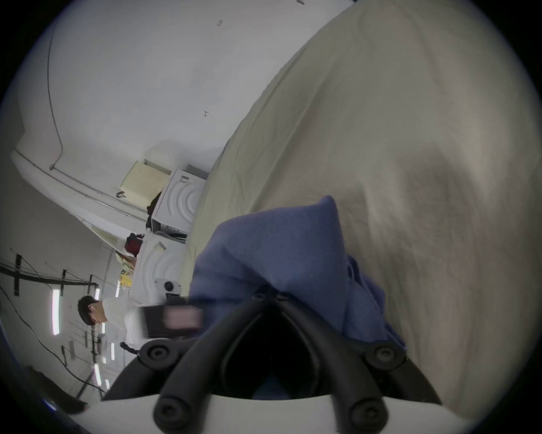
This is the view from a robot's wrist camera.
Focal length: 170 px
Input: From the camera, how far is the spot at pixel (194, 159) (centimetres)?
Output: around 142.1 centimeters
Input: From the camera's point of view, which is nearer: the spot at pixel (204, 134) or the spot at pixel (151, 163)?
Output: the spot at pixel (204, 134)
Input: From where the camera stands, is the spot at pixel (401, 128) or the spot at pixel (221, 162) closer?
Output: the spot at pixel (401, 128)
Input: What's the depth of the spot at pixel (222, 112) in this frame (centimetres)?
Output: around 99.0 centimeters
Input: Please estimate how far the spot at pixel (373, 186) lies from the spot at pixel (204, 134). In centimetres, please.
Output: around 140.3 centimeters
